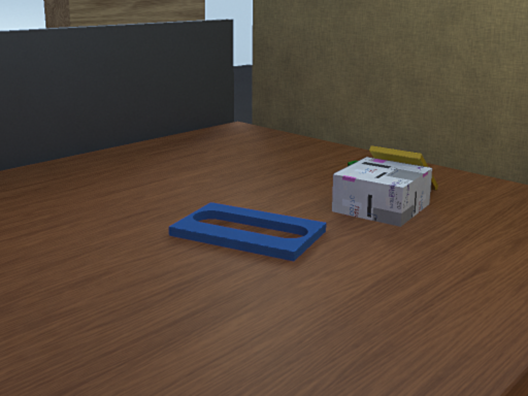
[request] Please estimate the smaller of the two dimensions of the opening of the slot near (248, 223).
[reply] 4.6 cm
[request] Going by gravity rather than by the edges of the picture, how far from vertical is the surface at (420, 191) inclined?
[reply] 0 deg
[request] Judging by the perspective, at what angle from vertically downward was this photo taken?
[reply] 71 deg
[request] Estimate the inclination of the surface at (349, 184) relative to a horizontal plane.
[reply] 90 deg
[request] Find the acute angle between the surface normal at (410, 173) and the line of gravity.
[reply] 1 deg
